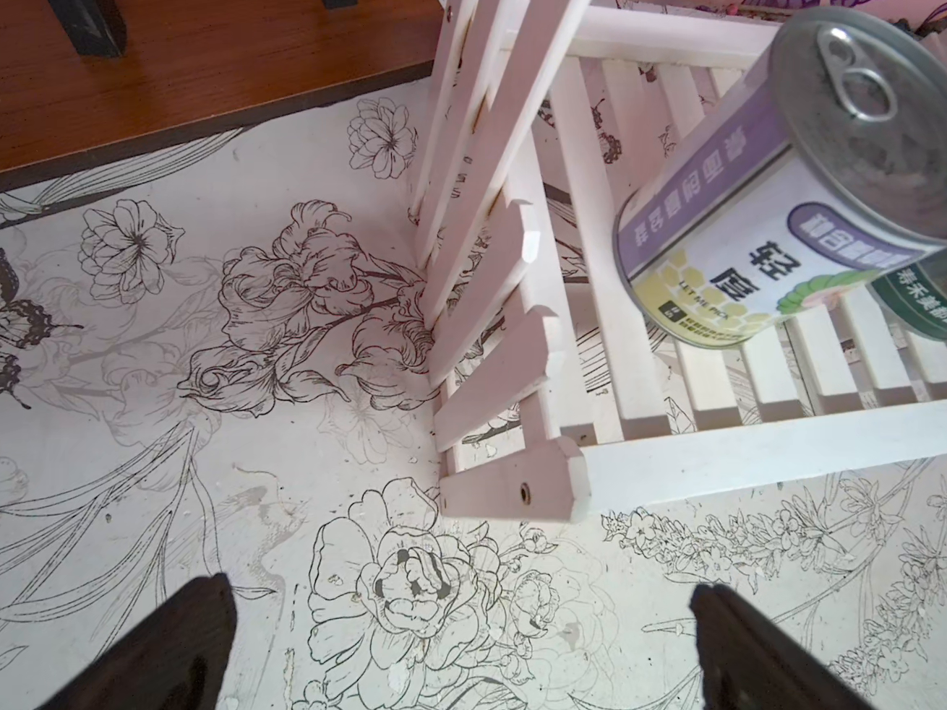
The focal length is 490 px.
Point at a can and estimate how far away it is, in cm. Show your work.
Pixel: (839, 167)
Edge pixels: (745, 74), (844, 290)
Apparent span = sqrt((844 - 745)^2 + (290 - 74)^2) = 238 px
Real span: about 6.6 cm
Distance from the camera = focal length * real span / apparent span = 490 * 6.6 / 238 = 13.6 cm
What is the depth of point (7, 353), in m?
0.259
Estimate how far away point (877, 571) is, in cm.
33.0
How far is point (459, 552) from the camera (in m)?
0.277
